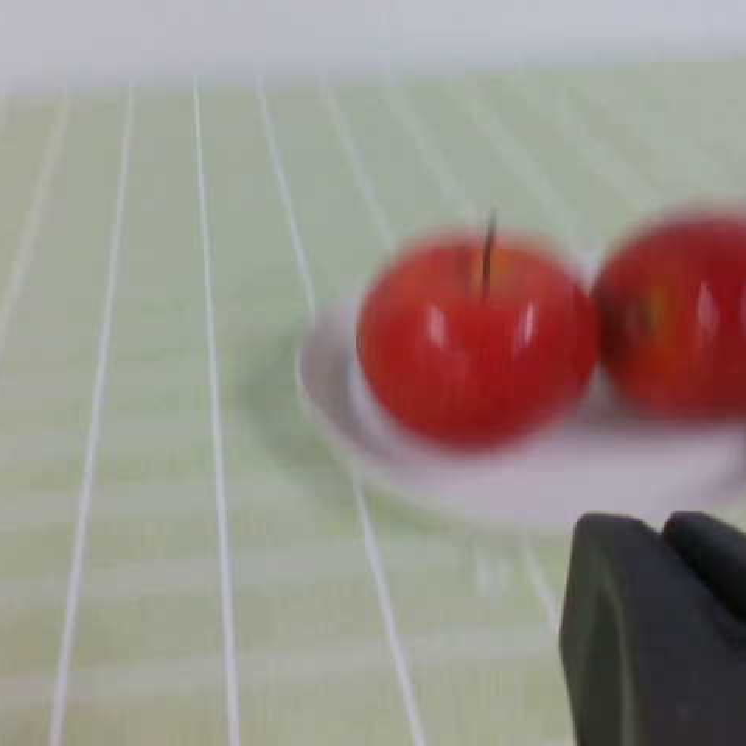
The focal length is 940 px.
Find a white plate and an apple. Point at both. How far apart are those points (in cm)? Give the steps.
White plate: at (606, 459), depth ≈ 32.9 cm
Apple: at (479, 327), depth ≈ 29.1 cm
Difference in the image plane ≈ 6.8 cm
Depth difference = 32.9 - 29.1 = 3.8 cm
Distance = √(difference in the image plane² + depth difference²) = √(6.8² + 3.8²) = 7.8 cm
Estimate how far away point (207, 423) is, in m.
0.36
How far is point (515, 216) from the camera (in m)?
0.49
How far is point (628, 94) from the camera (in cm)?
62.4
